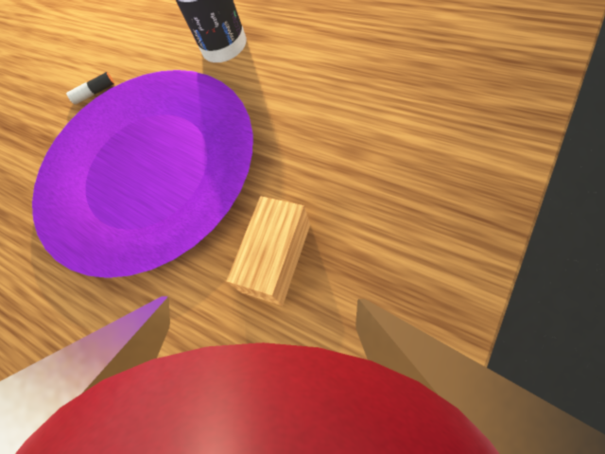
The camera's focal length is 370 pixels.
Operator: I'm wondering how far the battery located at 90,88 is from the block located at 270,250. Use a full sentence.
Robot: As the crow flies, the block located at 270,250 to the battery located at 90,88 is 30.1 centimetres.
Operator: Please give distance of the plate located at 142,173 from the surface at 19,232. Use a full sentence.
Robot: The distance from the plate located at 142,173 to the surface at 19,232 is 13.5 centimetres.
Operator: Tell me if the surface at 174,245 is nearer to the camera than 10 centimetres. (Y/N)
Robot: N
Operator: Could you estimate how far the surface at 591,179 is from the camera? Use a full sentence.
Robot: From where the picture was taken, the surface at 591,179 is about 106.5 centimetres away.
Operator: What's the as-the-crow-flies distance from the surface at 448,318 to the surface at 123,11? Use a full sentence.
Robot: A string stretched from the surface at 448,318 to the surface at 123,11 would measure 50.7 centimetres.
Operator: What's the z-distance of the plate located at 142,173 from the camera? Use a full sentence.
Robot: The photo places the plate located at 142,173 at a depth of 33.4 centimetres.
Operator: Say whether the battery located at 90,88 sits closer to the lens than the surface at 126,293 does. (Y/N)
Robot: N
